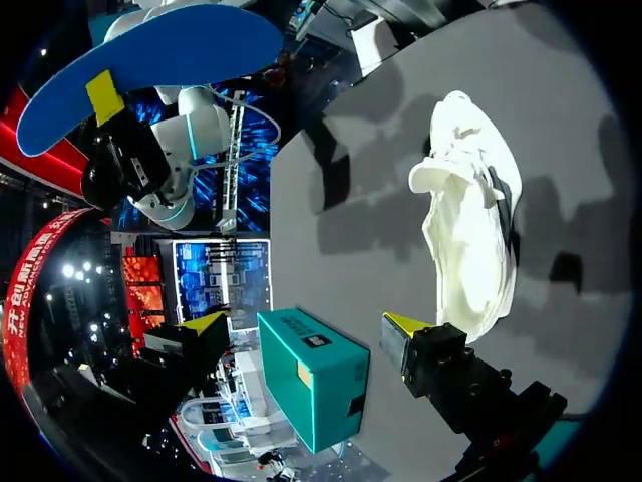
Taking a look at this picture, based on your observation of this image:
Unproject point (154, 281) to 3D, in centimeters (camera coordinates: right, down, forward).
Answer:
(-403.0, 104.0, 419.4)

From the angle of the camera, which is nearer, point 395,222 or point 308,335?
point 395,222

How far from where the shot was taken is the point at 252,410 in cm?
350.5

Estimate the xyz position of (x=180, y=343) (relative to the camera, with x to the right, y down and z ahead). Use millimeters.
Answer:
(-47, 36, 57)

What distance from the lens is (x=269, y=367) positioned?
0.649 metres

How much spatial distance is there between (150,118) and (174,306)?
4411 millimetres

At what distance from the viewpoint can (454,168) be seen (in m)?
0.113

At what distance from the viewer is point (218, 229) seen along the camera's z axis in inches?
90.40

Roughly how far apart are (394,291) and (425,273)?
0.074m

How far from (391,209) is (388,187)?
0.042 meters

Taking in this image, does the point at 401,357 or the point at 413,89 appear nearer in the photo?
the point at 401,357

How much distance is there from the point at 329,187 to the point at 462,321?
440mm

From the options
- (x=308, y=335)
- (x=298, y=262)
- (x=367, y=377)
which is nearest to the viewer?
(x=367, y=377)

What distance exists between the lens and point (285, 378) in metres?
0.674

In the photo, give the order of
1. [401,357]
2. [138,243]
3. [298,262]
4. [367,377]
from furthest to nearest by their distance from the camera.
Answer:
[138,243], [298,262], [367,377], [401,357]

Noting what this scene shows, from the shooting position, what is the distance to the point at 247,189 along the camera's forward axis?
7.548ft

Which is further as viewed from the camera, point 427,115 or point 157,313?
point 157,313

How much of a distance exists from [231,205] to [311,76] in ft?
6.169

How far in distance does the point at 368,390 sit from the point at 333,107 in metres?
0.714

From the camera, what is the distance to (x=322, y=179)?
1.825 feet

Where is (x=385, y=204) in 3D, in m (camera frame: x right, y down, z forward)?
(0.130, -0.066, 0.370)

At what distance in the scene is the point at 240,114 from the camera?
2264mm

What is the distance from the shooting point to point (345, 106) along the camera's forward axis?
45.2 centimetres
